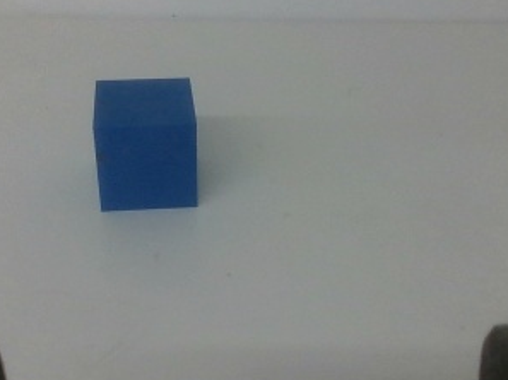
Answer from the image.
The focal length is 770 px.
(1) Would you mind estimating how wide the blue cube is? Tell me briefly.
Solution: Probably around 4.8 centimeters.
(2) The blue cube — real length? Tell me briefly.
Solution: close to 6.8 centimeters
